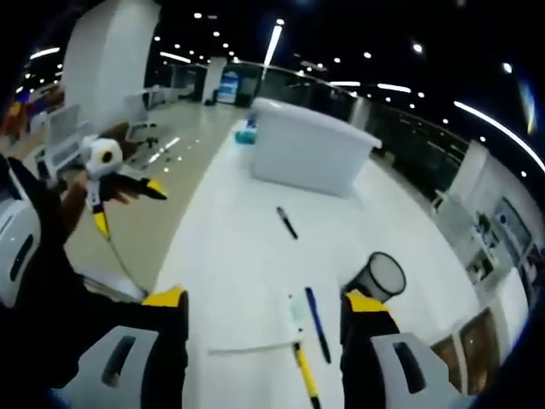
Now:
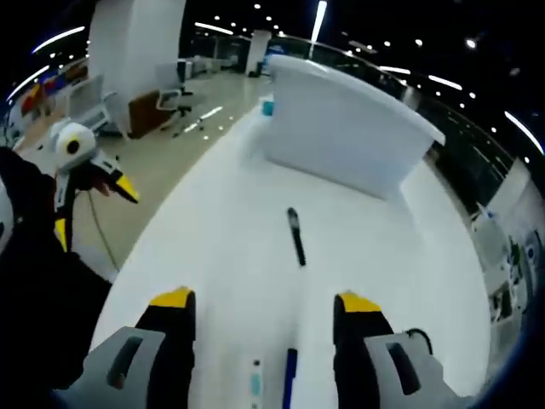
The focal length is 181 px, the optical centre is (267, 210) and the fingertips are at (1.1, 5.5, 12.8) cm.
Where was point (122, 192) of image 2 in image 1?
[152, 193]
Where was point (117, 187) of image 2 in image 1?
[148, 190]
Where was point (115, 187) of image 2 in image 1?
[145, 189]
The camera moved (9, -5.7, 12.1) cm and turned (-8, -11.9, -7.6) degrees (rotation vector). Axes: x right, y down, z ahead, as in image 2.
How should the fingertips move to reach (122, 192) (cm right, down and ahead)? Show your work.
In image 1: (152, 193)
Lens distortion: too large to triangulate
Estimated depth: about 19.6 cm
Right of the camera: about -20.7 cm
Down from the camera: about -2.7 cm
Offset = (right, down, depth) - fingertips = (-20.7, -2.7, 19.6) - (1.1, 5.5, 12.8) = (-21.8, -8.2, 6.8) cm
Between the fingers? no
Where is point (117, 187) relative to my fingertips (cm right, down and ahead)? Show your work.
In image 1: (148, 190)
Lens distortion: too large to triangulate
Estimated depth: about 19.4 cm
Right of the camera: about -21.6 cm
Down from the camera: about -3.3 cm
Offset = (right, down, depth) - fingertips = (-21.6, -3.3, 19.4) - (1.1, 5.5, 12.8) = (-22.7, -8.8, 6.6) cm
Between the fingers? no
